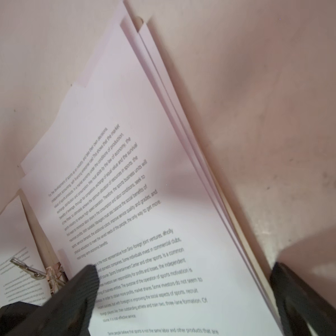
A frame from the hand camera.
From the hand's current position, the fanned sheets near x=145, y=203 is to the left.
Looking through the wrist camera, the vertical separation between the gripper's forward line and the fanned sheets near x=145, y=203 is 0.3 cm up.
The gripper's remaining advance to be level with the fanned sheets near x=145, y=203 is 5.1 cm.
